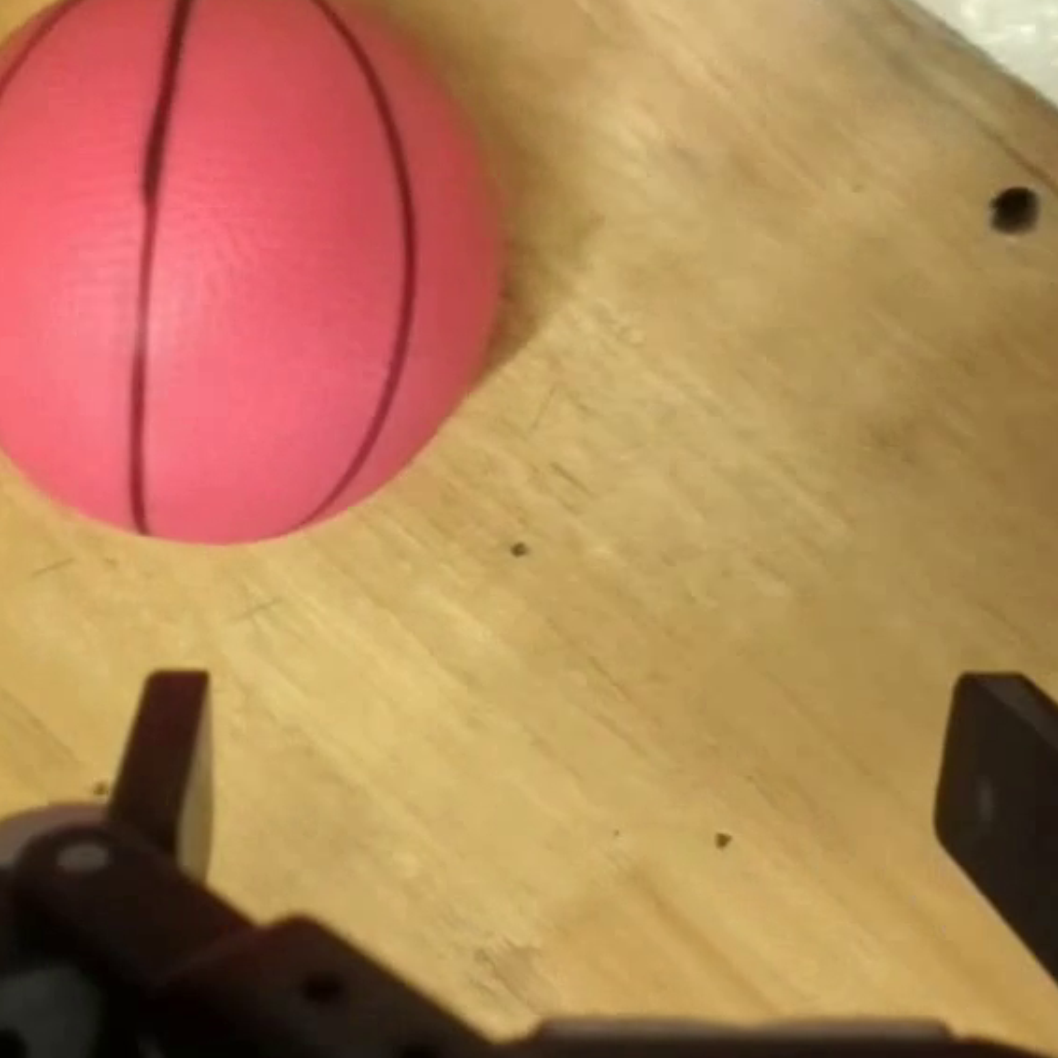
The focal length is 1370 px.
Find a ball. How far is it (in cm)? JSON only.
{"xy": [215, 260], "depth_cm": 23.4}
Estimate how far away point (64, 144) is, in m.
0.235
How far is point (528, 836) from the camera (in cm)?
37.8
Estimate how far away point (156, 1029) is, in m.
0.096
